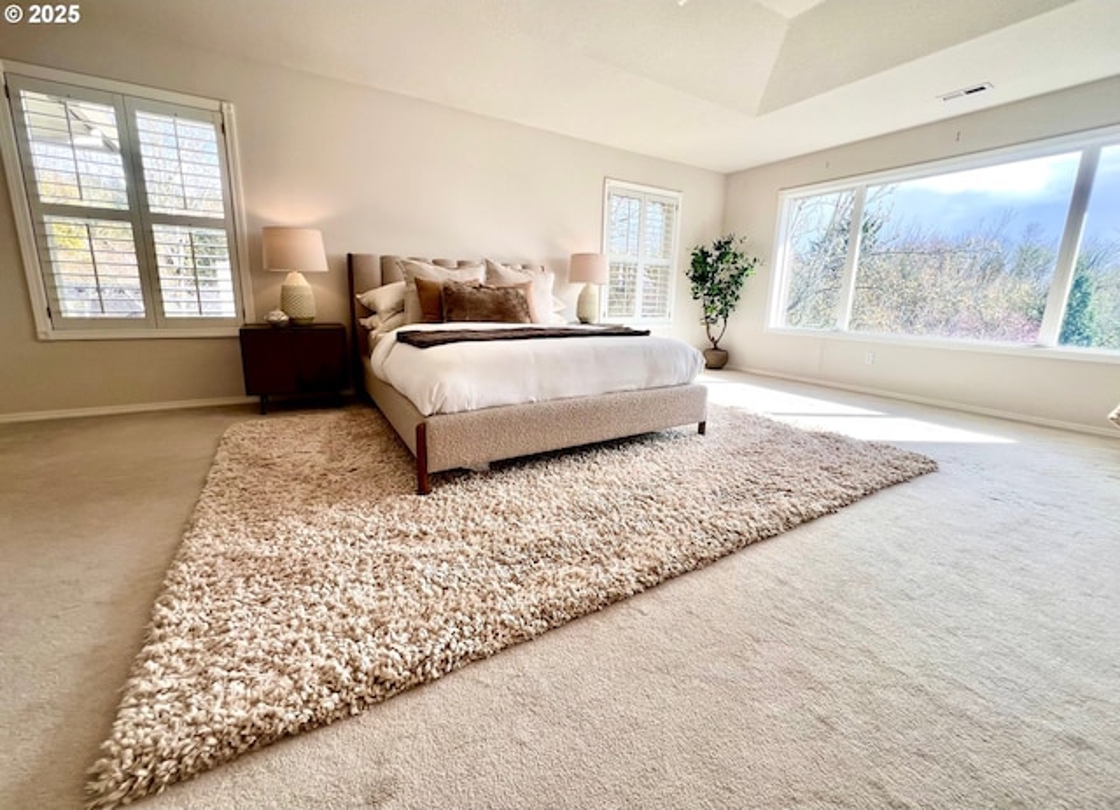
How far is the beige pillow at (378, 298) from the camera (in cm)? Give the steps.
Edges: (356, 299), (405, 287)
Physical span ≈ 37.9 cm
Span in pixels = √((405 - 356)² + (299 - 287)²) = 50 px
Focal length ≈ 460 px
Depth = focal length × physical span / span in pixels = 460 × 37.9 / 50 = 348.7 cm
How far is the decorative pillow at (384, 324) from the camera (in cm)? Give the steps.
Edges: (360, 324), (405, 319)
Physical span ≈ 33.3 cm
Span in pixels = √((405 - 360)² + (324 - 319)²) = 45 px
Depth = focal length × physical span / span in pixels = 460 × 33.3 / 45 = 340.4 cm
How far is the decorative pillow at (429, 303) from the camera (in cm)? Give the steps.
Edges: (428, 279), (429, 323)
Physical span ≈ 31.3 cm
Span in pixels = √((429 - 428)² + (323 - 279)²) = 44 px
Depth = focal length × physical span / span in pixels = 460 × 31.3 / 44 = 327.2 cm
